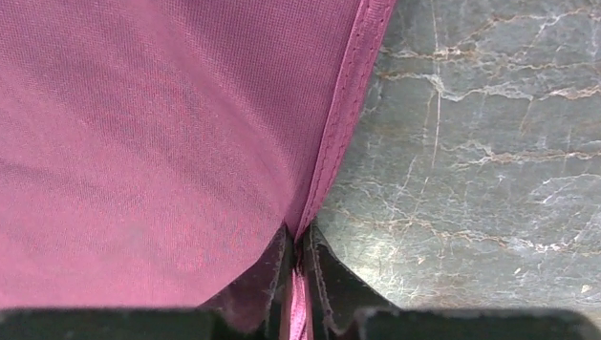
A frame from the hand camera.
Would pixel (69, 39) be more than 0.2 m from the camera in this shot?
No.
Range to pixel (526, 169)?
Approx. 0.131 m.
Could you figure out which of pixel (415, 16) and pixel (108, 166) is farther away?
Pixel (108, 166).
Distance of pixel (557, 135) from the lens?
Approx. 0.123 m.
